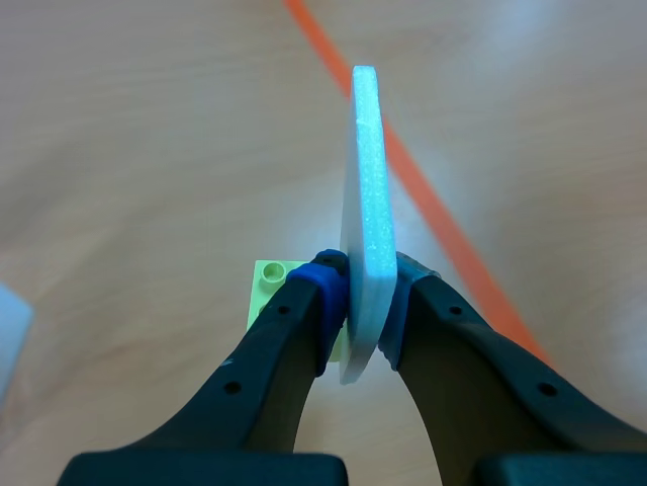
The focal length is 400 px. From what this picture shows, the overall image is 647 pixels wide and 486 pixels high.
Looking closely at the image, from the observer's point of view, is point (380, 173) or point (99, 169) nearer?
point (380, 173)

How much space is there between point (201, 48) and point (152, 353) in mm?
282

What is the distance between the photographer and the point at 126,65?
13.44 inches

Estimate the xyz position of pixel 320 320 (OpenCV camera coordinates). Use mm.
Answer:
(-2, 18, 104)

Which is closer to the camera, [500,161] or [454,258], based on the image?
[454,258]

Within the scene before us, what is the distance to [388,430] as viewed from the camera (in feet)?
0.652

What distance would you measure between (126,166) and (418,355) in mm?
261

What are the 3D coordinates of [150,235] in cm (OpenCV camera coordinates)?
(-11.3, -1.0, 25.2)

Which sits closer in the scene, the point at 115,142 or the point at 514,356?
the point at 514,356

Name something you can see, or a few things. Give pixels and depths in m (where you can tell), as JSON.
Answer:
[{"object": "card", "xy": [366, 172], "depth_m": 0.088}, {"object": "light green brick", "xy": [268, 290]}]

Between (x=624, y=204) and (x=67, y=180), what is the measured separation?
0.393 metres

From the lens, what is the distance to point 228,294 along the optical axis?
0.766 ft

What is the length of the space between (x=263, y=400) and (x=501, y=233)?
239 mm

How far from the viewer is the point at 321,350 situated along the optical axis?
110 millimetres

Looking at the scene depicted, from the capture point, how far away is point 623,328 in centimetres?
23.2

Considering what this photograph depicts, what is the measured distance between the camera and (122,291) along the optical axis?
0.232 meters

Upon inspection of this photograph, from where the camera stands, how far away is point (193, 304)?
0.230 metres

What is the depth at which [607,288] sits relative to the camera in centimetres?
24.6
